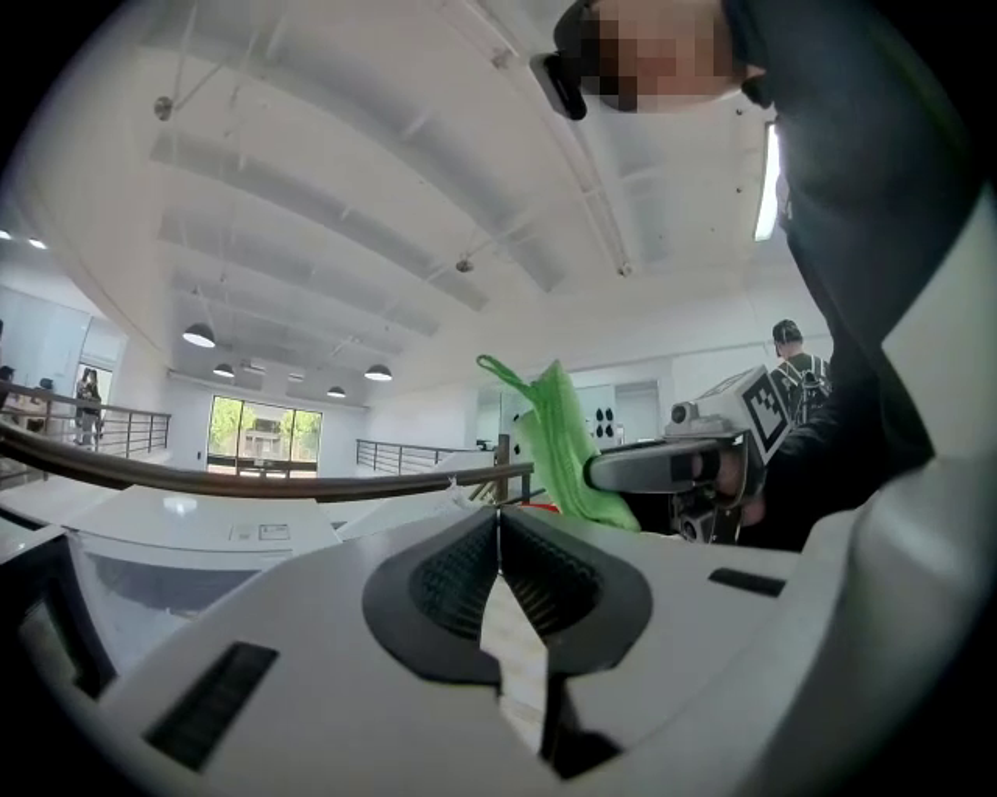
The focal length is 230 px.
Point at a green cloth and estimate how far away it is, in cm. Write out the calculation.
Position in the image: (555, 436)
Opposite edges: (532, 457), (586, 429)
Apparent size = √((586 − 532)² + (457 − 429)²) = 61 px
Real size ≈ 4.4 cm
Distance from the camera = focal length × real size / apparent size = 230 × 4.4 / 61 = 16.6 cm
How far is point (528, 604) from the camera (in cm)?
7.9
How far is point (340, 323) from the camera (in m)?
4.079
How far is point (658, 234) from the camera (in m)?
2.170
